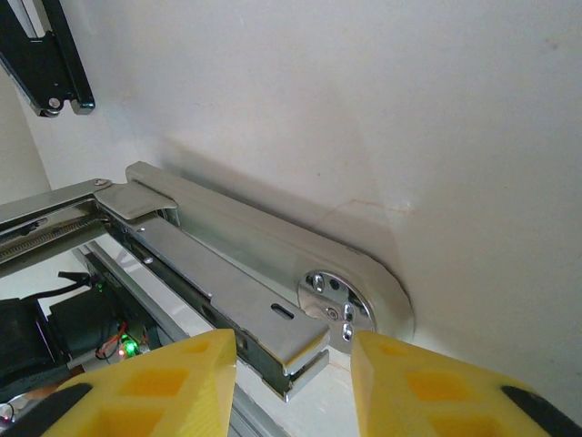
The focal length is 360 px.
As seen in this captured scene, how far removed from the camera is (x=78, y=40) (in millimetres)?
225

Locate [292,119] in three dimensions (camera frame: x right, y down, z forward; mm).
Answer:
(1, -30, 107)

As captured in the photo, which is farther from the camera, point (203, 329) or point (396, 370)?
point (203, 329)

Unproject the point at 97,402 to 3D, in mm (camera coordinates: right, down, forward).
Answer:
(-32, 31, 59)

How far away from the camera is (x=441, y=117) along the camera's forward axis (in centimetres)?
7.4

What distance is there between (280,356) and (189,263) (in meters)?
0.050

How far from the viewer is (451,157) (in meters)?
0.076

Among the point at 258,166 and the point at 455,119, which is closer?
the point at 455,119

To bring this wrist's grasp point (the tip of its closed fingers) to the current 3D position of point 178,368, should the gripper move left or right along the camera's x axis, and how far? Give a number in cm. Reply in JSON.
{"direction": "left", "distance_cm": 2.3}

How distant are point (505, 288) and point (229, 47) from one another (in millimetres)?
106

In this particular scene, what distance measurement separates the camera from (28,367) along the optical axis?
31.8 centimetres

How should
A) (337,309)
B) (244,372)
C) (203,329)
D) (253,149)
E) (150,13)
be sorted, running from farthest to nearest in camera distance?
(203,329) > (244,372) > (150,13) > (253,149) > (337,309)

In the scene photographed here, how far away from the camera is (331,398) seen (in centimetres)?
14.5

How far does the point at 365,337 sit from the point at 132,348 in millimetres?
394

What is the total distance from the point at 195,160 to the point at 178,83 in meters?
0.033

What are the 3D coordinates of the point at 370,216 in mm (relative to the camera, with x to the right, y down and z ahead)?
(22, -1, 97)

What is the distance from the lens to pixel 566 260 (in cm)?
6.6

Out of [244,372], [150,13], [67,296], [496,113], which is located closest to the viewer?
[496,113]

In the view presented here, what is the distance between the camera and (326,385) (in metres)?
0.144

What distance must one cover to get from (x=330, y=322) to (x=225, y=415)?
0.039 m

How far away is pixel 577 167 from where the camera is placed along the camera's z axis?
0.060 meters

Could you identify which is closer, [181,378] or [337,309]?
[181,378]

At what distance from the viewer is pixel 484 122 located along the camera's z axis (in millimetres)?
69

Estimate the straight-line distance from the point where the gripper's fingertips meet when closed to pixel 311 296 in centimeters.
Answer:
1.8

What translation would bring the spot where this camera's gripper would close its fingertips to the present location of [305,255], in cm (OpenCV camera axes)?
(0.3, -2.3, 1.1)

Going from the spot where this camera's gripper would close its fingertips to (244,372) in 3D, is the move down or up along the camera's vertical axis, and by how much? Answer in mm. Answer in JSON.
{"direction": "down", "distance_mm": 56}

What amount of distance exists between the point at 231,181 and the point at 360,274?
0.072 meters
